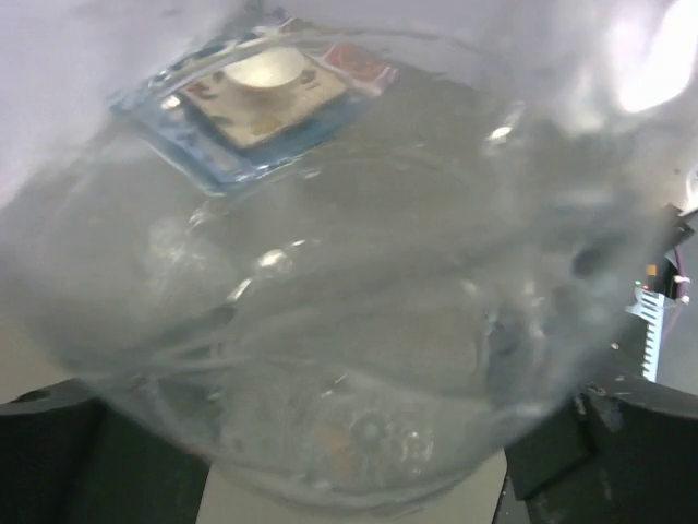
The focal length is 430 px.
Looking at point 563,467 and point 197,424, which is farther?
point 197,424

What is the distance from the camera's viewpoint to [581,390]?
0.080 m

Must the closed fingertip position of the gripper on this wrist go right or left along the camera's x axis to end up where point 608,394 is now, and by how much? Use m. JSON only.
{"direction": "right", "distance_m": 0.044}

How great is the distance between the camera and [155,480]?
8.6 cm

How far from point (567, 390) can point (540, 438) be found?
0.015 m

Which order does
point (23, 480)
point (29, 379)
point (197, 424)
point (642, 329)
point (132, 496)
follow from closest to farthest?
1. point (23, 480)
2. point (132, 496)
3. point (197, 424)
4. point (29, 379)
5. point (642, 329)

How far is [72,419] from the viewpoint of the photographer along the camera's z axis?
0.202 feet

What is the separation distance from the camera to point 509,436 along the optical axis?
0.115 m

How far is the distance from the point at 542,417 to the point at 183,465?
8.3cm

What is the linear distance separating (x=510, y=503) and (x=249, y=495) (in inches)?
10.10

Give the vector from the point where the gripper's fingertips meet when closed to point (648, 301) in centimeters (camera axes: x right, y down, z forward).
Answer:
(38.0, 3.2, 39.7)

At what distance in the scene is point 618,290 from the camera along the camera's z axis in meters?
0.543

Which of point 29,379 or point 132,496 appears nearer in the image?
point 132,496

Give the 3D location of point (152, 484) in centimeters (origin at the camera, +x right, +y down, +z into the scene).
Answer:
(-4.1, 4.5, 8.5)

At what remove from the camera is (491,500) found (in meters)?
0.419

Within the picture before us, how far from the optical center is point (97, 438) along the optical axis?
0.220 feet

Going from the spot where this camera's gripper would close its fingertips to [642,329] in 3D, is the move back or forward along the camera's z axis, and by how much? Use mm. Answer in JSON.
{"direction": "forward", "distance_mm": 374}

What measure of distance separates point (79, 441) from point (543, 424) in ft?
0.290

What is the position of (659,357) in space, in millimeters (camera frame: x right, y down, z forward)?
(369, 115, 510)

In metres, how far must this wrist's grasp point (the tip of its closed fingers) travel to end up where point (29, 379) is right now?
0.468

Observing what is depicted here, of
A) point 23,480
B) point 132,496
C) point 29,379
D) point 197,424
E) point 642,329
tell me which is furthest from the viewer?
point 642,329

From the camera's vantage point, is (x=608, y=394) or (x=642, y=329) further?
(x=642, y=329)

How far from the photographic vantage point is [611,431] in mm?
67

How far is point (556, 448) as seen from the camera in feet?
0.282

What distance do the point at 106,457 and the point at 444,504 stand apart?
16.60 inches

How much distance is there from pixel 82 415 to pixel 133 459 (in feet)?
0.063

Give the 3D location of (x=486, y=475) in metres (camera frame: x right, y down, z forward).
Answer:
(0.135, 0.217, 0.431)
